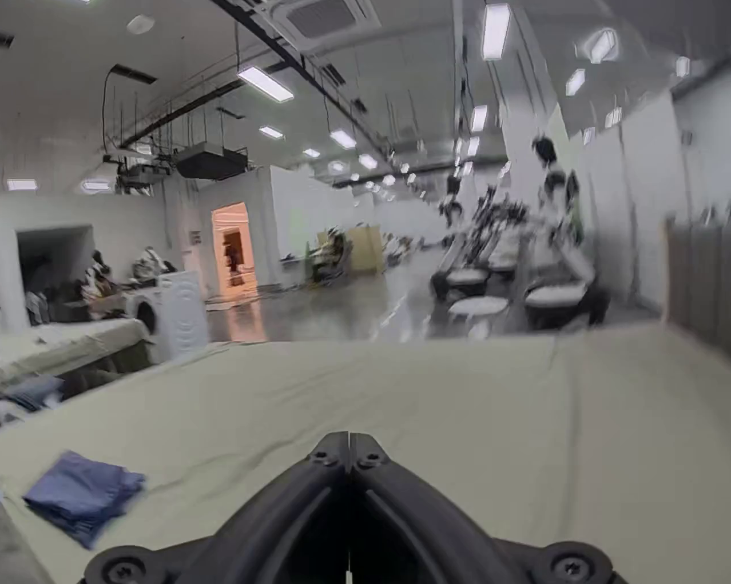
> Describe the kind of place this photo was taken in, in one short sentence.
It is a large indoor workspace with bright ceiling lights and a shiny grey floor.
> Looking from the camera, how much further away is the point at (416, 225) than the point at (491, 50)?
4.20 m
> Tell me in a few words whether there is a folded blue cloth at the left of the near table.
Yes, there is one.
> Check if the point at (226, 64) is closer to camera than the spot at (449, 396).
no
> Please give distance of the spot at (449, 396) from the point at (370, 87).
9.07 m
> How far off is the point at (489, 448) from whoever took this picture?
0.49 m
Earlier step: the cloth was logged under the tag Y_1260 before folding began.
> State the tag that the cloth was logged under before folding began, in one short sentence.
The cloth was logged under the tag Y_1260.
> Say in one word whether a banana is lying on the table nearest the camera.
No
